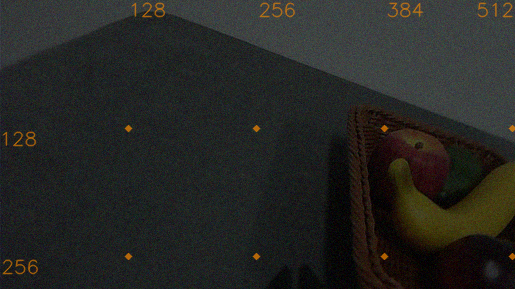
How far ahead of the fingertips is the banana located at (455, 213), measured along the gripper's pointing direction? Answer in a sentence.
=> The banana located at (455, 213) is 197 mm ahead.
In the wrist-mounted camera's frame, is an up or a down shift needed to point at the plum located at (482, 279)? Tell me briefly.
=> Down.
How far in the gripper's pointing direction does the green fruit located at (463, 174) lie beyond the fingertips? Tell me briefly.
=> About 261 mm.
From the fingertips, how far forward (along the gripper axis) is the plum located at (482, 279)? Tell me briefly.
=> Roughly 120 mm ahead of the tips.
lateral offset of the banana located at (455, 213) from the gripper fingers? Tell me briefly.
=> Around 128 mm right.
